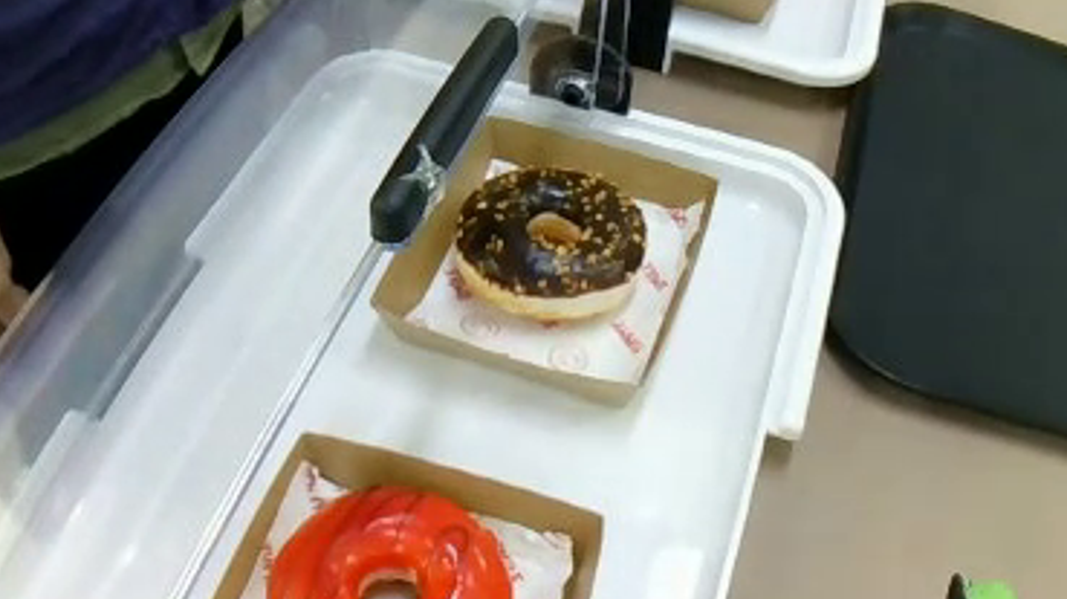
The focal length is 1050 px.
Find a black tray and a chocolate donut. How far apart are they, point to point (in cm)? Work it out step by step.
Black tray: at (1036, 273), depth: about 55.6 cm
Chocolate donut: at (550, 238), depth: about 50.7 cm
Difference in the image plane: about 27.3 cm
Depth difference = 55.6 - 50.7 = 4.9 cm
Total distance = sqrt(difference in the image plane^2 + depth difference^2) = sqrt(27.3^2 + 4.9^2) = 27.7 cm
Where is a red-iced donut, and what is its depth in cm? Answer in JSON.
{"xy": [383, 533], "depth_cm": 38.6}
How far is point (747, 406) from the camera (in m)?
0.479
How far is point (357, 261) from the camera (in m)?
0.518
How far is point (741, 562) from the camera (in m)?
0.435
